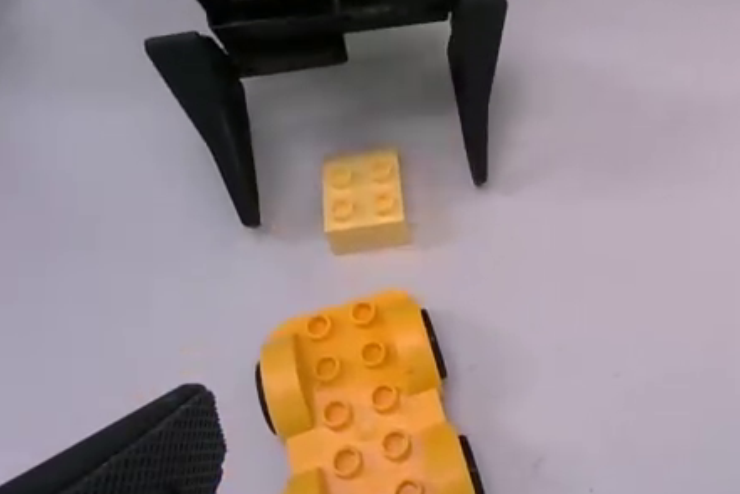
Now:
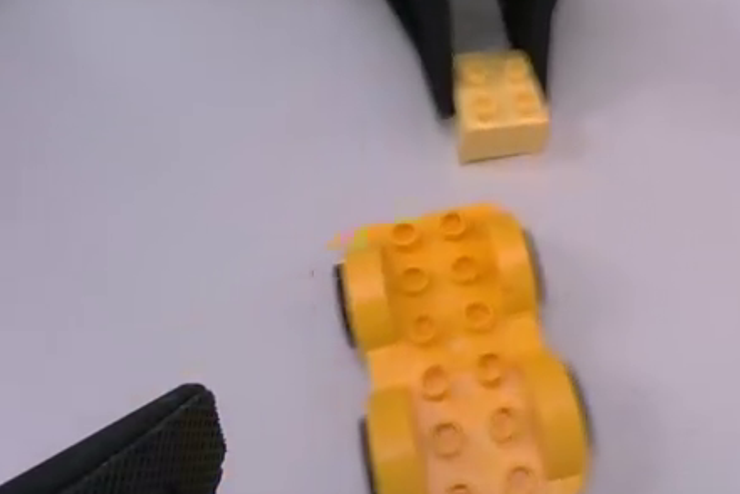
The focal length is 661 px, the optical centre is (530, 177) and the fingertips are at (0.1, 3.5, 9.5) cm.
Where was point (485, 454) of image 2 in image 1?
out of view
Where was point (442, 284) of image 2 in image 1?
[352, 370]
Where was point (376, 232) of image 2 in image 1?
[293, 327]
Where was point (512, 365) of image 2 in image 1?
[415, 440]
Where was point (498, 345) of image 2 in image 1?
[402, 423]
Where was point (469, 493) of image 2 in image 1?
out of view
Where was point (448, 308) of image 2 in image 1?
[358, 392]
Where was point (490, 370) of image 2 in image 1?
[395, 447]
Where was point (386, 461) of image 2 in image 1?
out of view
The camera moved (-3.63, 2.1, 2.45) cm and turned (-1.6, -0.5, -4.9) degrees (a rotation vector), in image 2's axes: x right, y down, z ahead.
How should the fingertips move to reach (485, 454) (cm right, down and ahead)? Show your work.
In image 1: out of view, so can't triangulate
Depth by eye ≈ 17.5 cm
Right of the camera = (x − centre x) × depth ÷ focal length = (485 − 530) × 17.5 ÷ 661 = -1.2 cm
Down from the camera = (y − centre y) × depth ÷ focal length = (454 − 177) × 17.5 ÷ 661 = 7.3 cm
From the fingertips = (right, down, depth) − fingertips = (-1.2, 7.3, 17.5) − (0.1, 3.5, 9.5) = (-1.3, 3.8, 8.0) cm
If I closed now, would that point be between the fingertips? no
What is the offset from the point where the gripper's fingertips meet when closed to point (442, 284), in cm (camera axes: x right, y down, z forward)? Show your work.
In image 1: (352, 370)
Lens distortion: small
With the camera's turn undone = (352, 370) rotated by (1.6, 0.5, 4.9) degrees = (345, 334)
Shift in x = 345 − 442 = -97 px
Pixels from centre = 345 − 530 = -185 px
Depth = (focal length × move right − pixels from centre × move ahead) ÷ shift = (661 × (-3.63) − (-185) × 2.45) ÷ (-97) = (-2399.43 − (-453.25)) ÷ (-97) = -1946.18 ÷ (-97) = 20.1 cm
Right of the camera = (x − centre x) × depth ÷ focal length = (442 − 530) × 20.1 ÷ 661 = -2.7 cm
Down from the camera = (y − centre y) × depth ÷ focal length = (284 − 177) × 20.1 ÷ 661 = 3.3 cm
From the fingertips = (right, down, depth) − fingertips = (-2.7, 3.3, 20.1) − (0.1, 3.5, 9.5) = (-2.8, -0.2, 10.6) cm
If I closed now, would that point be between the fingertips? no
